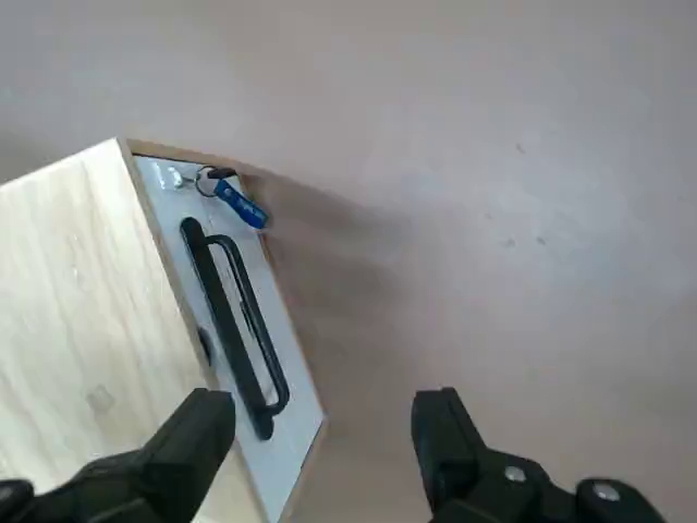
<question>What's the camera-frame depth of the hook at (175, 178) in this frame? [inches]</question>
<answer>Maybe 14.0 inches.</answer>
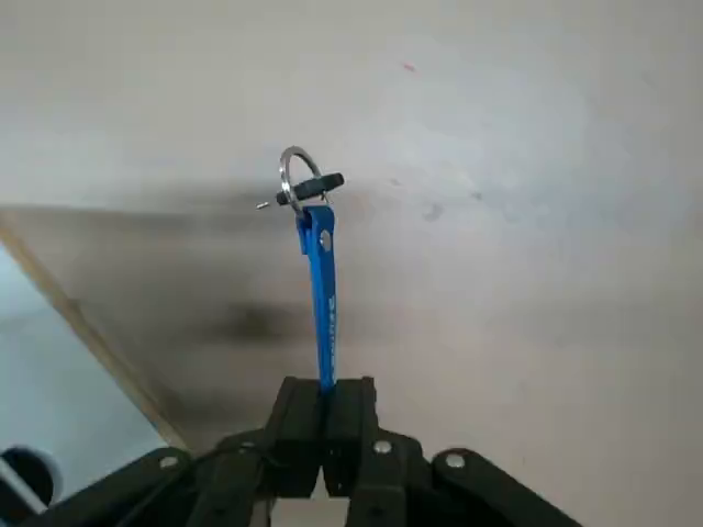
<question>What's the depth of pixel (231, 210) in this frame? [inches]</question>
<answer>Maybe 12.3 inches.</answer>
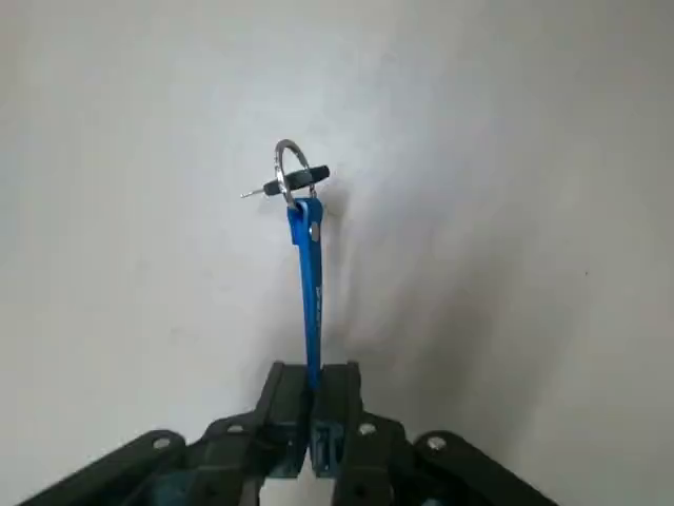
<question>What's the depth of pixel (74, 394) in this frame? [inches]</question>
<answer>Maybe 9.6 inches.</answer>
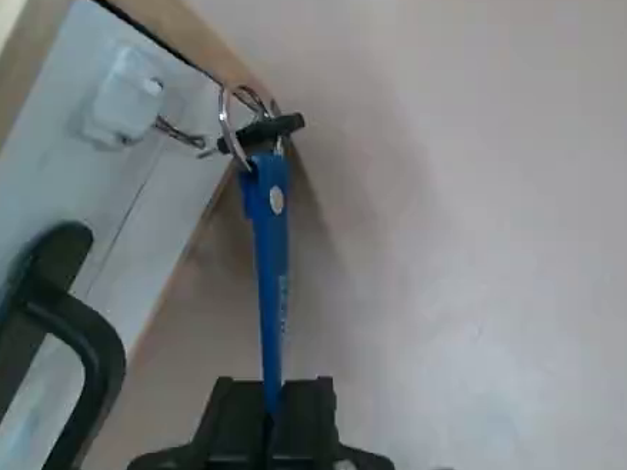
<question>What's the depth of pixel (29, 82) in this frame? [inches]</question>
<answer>Maybe 4.1 inches.</answer>
